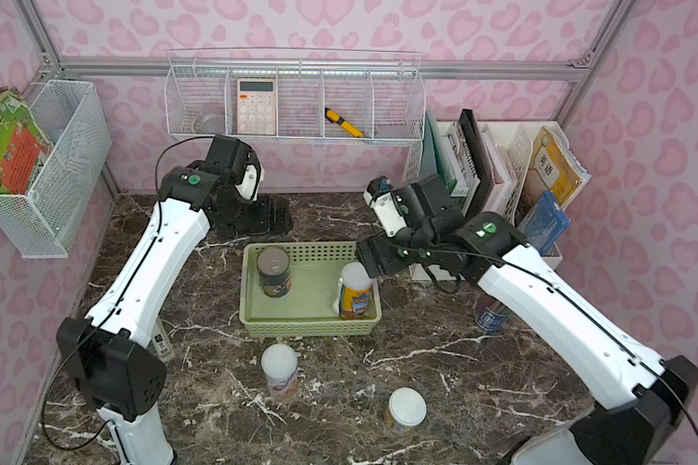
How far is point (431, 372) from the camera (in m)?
0.90
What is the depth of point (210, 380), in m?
0.89
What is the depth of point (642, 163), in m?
0.86
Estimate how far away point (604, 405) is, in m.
0.44
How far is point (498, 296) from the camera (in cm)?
50.5
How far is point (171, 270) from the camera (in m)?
0.52
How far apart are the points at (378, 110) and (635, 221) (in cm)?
59.3
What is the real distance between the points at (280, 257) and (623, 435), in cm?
65.6
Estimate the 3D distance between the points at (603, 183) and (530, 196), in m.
0.15
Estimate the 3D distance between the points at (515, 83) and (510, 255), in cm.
70.5
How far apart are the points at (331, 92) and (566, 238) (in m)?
0.71
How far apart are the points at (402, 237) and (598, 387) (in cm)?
29.8
